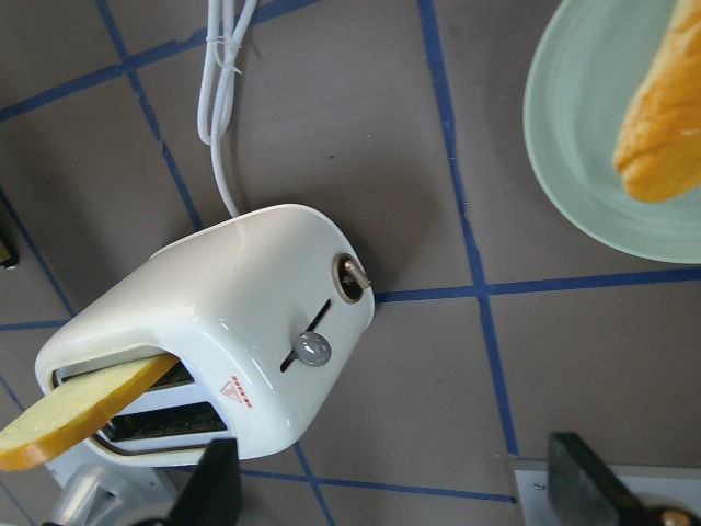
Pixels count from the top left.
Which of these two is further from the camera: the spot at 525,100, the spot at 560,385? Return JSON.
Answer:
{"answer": "spot at 560,385"}
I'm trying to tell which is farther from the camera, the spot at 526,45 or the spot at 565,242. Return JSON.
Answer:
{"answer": "spot at 565,242"}
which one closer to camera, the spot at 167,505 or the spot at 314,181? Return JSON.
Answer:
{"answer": "spot at 314,181"}
